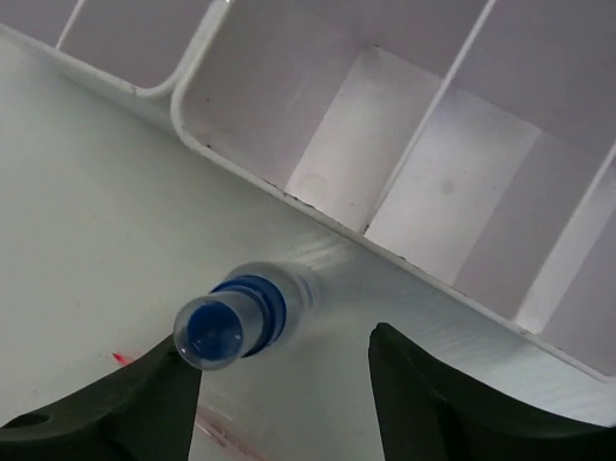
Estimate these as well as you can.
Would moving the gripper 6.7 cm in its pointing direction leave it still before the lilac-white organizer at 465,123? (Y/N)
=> Y
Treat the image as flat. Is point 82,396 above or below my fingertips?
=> below
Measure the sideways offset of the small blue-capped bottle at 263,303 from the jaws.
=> left 0.5 cm
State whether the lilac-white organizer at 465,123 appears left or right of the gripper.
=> right
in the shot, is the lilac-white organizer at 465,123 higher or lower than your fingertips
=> higher
